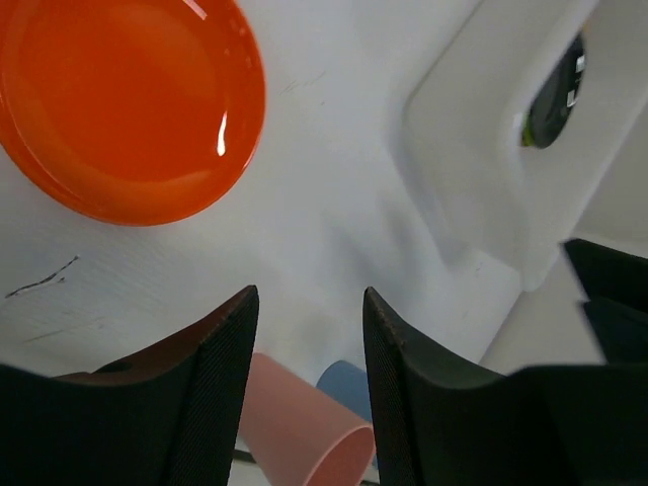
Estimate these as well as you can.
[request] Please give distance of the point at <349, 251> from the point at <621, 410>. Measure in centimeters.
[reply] approximately 38.8 cm
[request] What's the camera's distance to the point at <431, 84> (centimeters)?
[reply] approximately 38.1 cm
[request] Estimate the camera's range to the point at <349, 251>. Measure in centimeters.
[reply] approximately 41.9 cm
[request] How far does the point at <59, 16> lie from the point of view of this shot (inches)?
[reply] approximately 7.4 in
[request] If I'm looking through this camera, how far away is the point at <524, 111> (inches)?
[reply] approximately 11.6 in
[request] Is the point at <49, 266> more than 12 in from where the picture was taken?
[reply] no
